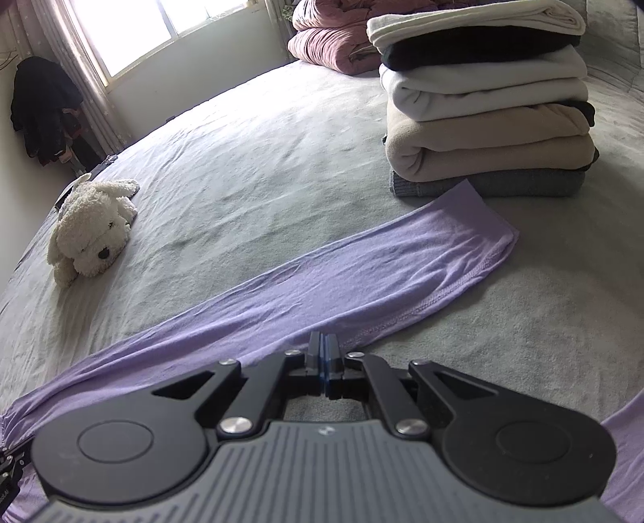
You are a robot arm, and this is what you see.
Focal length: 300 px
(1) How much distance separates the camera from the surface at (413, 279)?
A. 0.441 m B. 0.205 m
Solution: B
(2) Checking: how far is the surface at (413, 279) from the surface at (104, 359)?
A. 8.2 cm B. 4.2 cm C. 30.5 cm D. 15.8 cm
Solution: C
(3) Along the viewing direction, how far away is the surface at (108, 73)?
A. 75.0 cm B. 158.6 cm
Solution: B
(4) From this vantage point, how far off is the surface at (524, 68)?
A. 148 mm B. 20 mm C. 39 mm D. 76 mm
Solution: A
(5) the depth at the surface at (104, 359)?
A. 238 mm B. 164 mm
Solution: A
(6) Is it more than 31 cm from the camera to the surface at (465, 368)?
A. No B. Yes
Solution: A
